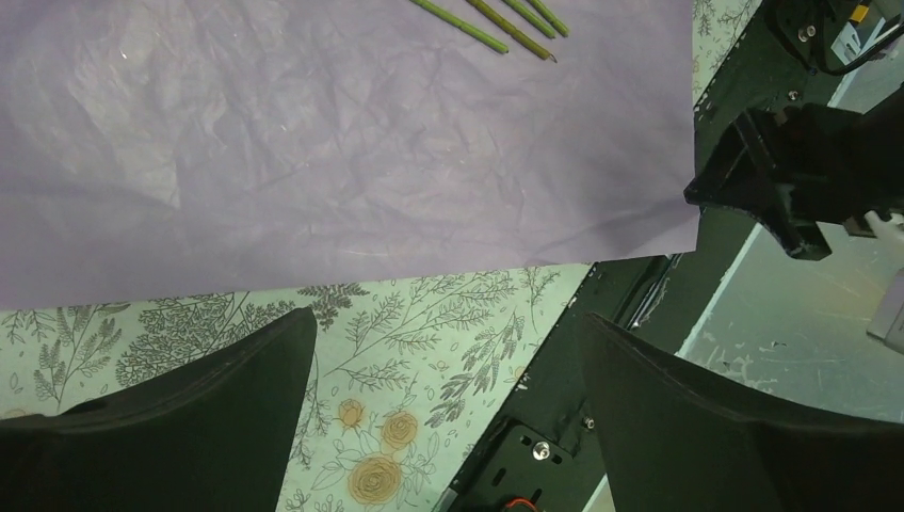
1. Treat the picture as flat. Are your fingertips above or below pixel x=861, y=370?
In the picture, the fingertips are above pixel x=861, y=370.
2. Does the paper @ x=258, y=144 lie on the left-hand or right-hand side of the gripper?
For the paper @ x=258, y=144, it's left.
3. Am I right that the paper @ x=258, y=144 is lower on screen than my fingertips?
No.
